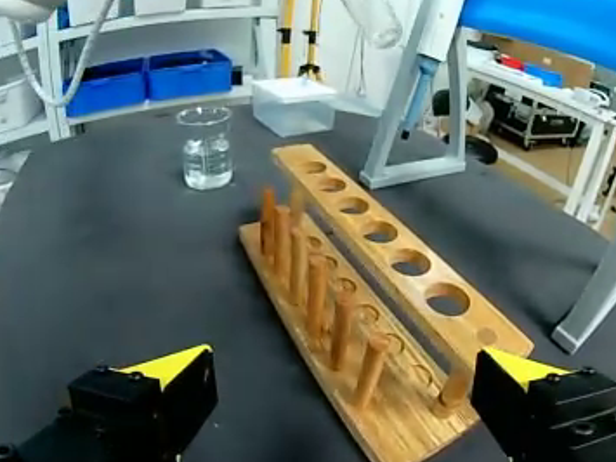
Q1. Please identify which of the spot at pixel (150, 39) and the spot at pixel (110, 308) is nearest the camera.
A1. The spot at pixel (110, 308).

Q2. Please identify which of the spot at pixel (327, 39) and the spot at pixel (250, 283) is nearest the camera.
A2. The spot at pixel (250, 283).

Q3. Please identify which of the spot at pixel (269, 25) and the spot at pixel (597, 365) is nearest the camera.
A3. The spot at pixel (597, 365).

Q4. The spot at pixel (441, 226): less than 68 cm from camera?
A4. Yes.

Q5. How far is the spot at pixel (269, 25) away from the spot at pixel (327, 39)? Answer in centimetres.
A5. Roughly 47.1 cm.

